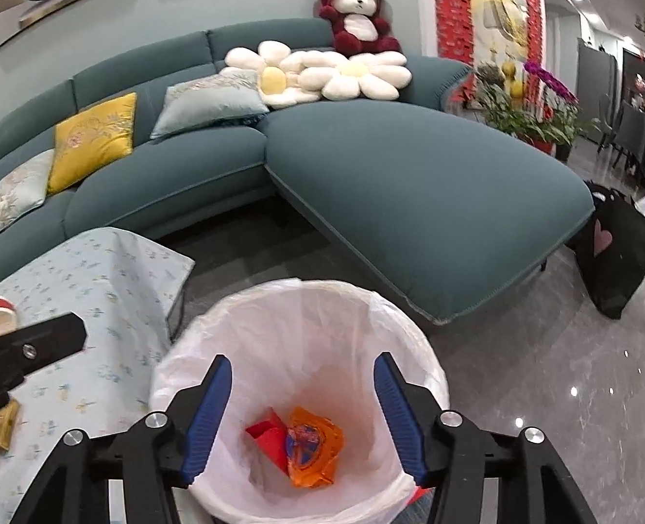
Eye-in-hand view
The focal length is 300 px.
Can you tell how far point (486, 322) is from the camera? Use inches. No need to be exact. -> 30in
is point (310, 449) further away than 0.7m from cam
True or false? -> false
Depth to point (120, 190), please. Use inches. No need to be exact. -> 29in
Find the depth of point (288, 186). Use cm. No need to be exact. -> 76cm
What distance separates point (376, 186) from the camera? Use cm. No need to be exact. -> 53cm
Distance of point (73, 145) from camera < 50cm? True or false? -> false
